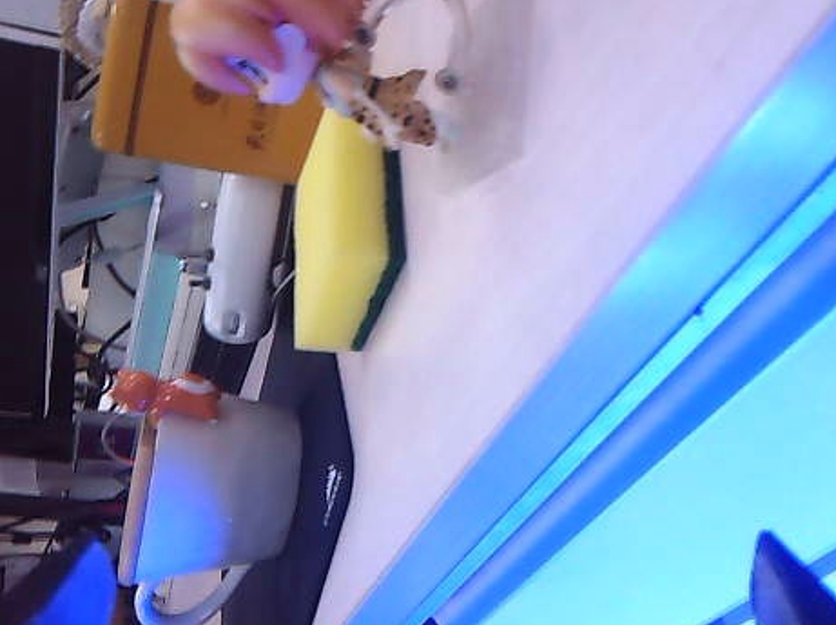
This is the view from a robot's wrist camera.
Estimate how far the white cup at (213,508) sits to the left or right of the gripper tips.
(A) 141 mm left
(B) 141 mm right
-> (A) 141 mm left
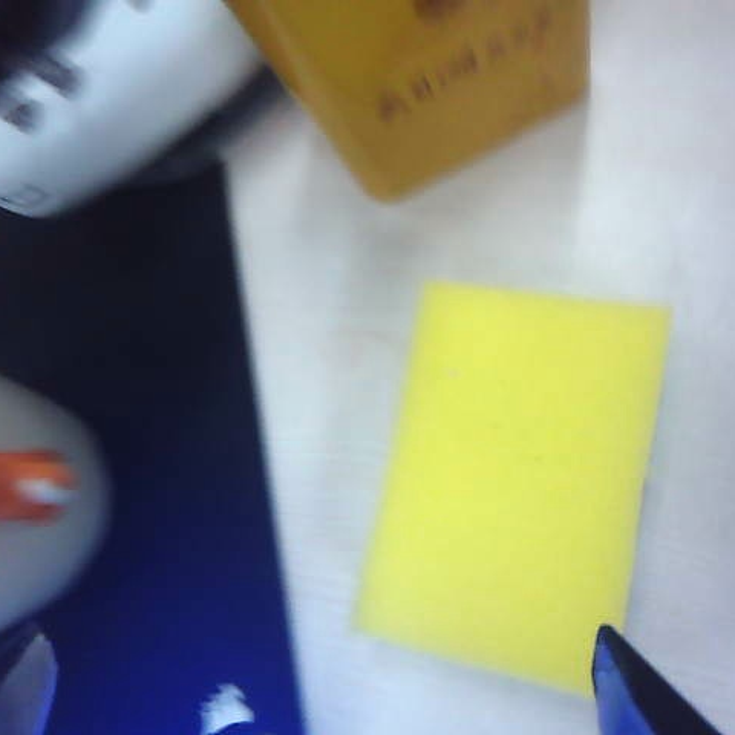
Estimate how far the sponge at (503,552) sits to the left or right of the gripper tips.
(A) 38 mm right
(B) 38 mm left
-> (A) 38 mm right
